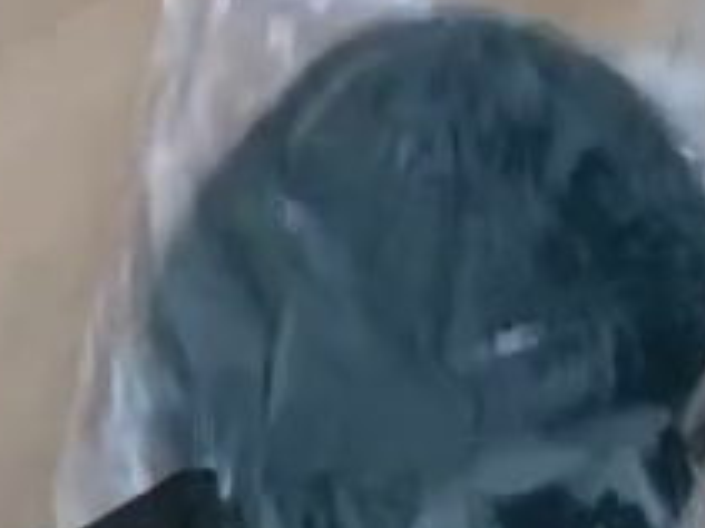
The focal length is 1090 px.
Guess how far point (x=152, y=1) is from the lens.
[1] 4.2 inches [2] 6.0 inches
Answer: 2
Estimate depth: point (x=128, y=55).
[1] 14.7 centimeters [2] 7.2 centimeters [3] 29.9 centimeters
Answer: 1
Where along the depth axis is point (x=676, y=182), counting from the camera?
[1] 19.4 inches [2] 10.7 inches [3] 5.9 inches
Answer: 3
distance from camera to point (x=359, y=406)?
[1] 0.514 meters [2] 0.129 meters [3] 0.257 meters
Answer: 2
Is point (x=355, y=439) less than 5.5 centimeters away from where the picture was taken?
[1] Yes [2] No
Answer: 2
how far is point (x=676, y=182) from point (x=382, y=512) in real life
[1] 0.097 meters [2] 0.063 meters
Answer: 2
